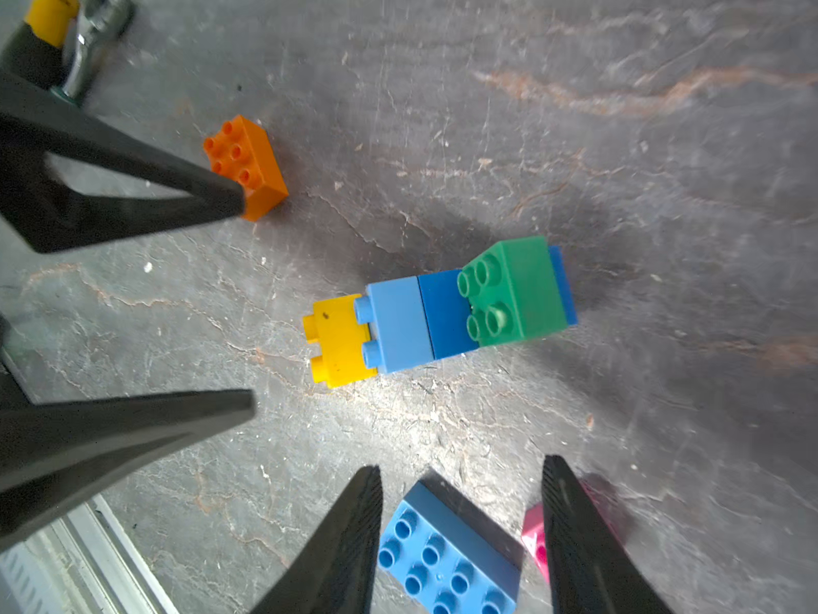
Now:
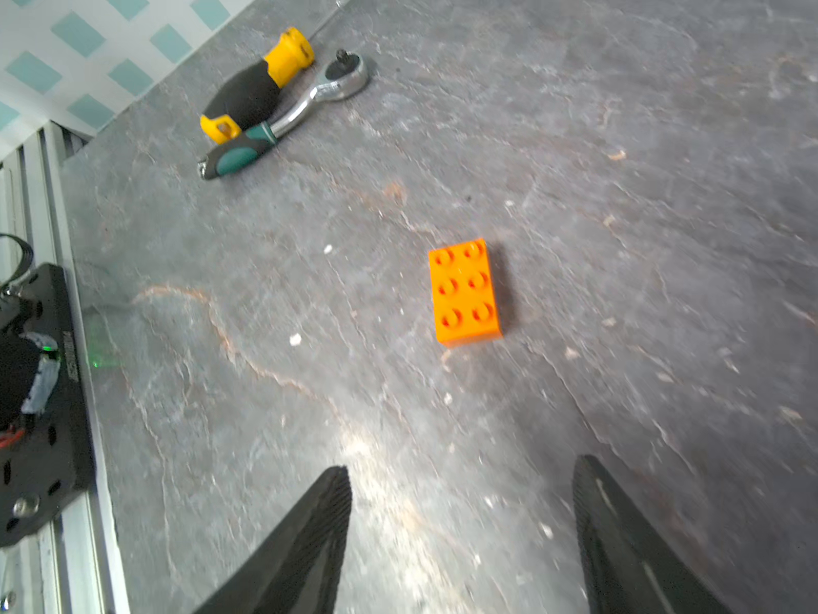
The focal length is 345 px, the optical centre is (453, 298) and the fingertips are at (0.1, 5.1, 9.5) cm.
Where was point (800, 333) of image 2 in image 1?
[486, 94]
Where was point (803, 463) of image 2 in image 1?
[496, 195]
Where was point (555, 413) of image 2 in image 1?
[335, 236]
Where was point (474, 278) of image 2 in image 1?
[234, 150]
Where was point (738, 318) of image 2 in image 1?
[445, 102]
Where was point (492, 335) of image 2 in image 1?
[282, 197]
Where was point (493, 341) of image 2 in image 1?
[284, 202]
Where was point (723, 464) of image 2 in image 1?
[446, 220]
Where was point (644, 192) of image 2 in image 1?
[365, 20]
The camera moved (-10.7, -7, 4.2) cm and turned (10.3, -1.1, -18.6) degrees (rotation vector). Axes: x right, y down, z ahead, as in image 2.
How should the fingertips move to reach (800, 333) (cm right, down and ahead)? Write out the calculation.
Match in image 1: (486, 94)
Lens distortion: small
Corrected for the turn = (486, 94) rotated by (-10.3, 1.1, 18.6) degrees = (539, 189)
Parallax in x = 539 − 800 = -261 px
Pixels from centre = 539 − 453 = 86 px
Depth = (focal length × move right − pixels from centre × move ahead) ÷ parallax = (345 × (-10.7) − 86 × 4.2) ÷ (-261) = (-3691.5 − 361.2) ÷ (-261) = -4052.7 ÷ (-261) = 15.5 cm
Right of the camera = (x − centre x) × depth ÷ focal length = (800 − 453) × 15.5 ÷ 345 = 15.6 cm
Down from the camera = (y − centre y) × depth ÷ focal length = (333 − 298) × 15.5 ÷ 345 = 1.6 cm
Offset = (right, down, depth) − fingertips = (15.6, 1.6, 15.5) − (0.1, 5.1, 9.5) = (15.5, -3.5, 6.0) cm
Would closing now pinch that exact spot? no
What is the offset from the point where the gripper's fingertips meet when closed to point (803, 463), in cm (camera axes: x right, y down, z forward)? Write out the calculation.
Match in image 1: (496, 195)
Lens distortion: small
Corrected for the turn = (496, 195) rotated by (-10.3, 1.1, 18.6) degrees = (521, 278)
Parallax in x = 521 − 803 = -282 px
Pixels from centre = 521 − 453 = 68 px
Depth = (focal length × move right − pixels from centre × move ahead) ÷ parallax = (345 × (-10.7) − 68 × 4.2) ÷ (-282) = (-3691.5 − 285.6) ÷ (-282) = -3977.1 ÷ (-282) = 14.1 cm
Right of the camera ≈ 14.3 cm
Down from the camera ≈ 6.4 cm
Offset = (right, down, depth) − fingertips = (14.3, 6.4, 14.1) − (0.1, 5.1, 9.5) = (14.2, 1.3, 4.6) cm
Would closing now pinch that exact spot? no
